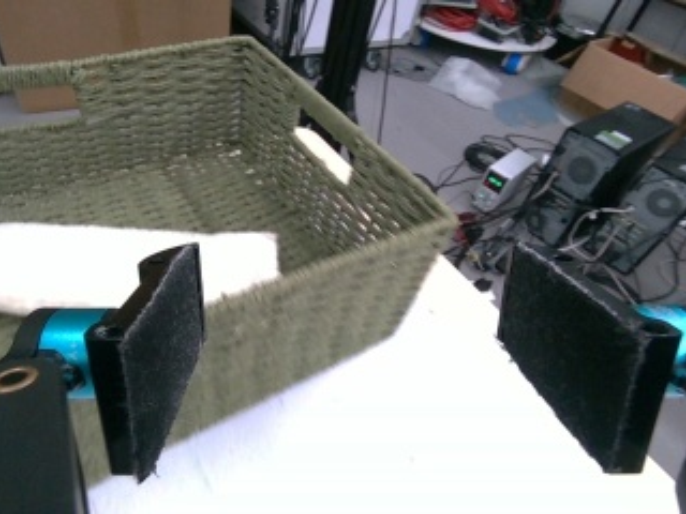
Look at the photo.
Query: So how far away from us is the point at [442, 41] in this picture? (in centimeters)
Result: 263 cm
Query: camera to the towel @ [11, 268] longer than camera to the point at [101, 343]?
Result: yep
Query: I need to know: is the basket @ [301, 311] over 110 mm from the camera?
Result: yep
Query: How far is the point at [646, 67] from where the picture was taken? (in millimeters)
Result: 2235 mm
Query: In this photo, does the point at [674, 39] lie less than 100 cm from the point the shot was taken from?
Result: nope
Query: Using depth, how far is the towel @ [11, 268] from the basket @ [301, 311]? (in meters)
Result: 0.20 m
